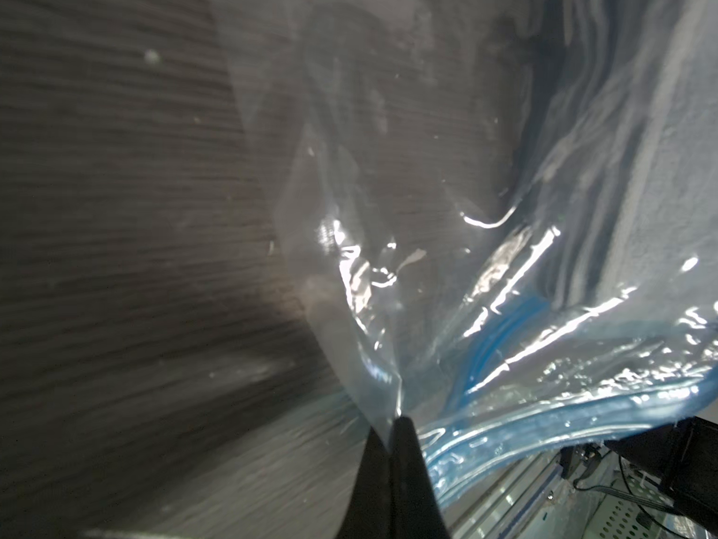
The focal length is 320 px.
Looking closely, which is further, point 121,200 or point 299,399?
point 299,399

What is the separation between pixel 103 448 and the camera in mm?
78

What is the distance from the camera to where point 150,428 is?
0.082 m

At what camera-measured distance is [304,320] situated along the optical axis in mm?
98

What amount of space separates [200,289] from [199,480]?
53mm

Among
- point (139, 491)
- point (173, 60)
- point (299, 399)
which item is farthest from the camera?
point (299, 399)

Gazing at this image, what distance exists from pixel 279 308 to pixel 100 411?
0.043 m

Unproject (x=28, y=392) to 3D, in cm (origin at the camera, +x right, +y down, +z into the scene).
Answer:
(-6.3, 2.2, 6.7)

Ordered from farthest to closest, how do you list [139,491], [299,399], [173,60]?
1. [299,399]
2. [139,491]
3. [173,60]

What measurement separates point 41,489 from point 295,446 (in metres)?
0.059

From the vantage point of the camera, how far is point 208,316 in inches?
3.22

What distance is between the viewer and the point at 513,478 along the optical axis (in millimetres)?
256

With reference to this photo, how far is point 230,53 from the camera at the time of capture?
6.7 centimetres

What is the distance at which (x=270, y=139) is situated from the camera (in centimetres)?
7.6

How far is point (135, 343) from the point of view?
0.246 feet

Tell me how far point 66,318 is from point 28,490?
0.035 m

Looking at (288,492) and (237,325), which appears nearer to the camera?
(237,325)

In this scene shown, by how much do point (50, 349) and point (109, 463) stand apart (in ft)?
0.098

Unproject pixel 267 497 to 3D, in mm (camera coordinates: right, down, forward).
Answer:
(-30, 70, 109)

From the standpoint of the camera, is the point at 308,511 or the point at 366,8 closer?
the point at 366,8

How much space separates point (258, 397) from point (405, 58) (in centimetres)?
10.1

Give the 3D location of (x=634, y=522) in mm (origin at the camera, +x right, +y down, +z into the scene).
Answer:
(477, 410, 517)

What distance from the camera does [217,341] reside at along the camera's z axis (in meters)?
0.085
